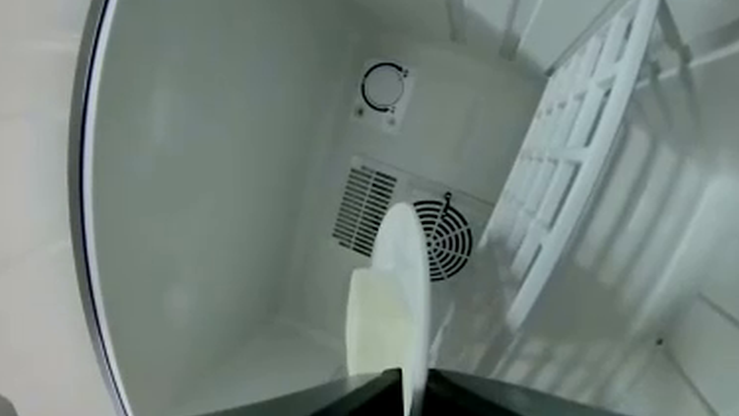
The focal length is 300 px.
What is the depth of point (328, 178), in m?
0.280
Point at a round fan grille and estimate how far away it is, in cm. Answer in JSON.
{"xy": [444, 235], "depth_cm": 26.0}
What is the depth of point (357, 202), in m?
0.278
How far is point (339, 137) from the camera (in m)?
0.268
